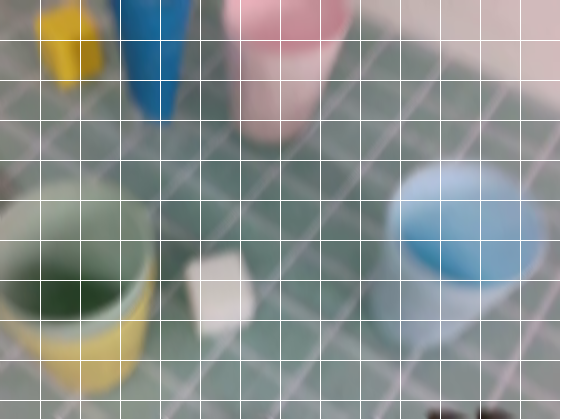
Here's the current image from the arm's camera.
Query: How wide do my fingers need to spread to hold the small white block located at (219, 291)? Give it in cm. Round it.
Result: 4 centimeters
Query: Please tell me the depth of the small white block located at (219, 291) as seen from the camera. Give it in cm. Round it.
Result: 43 centimeters
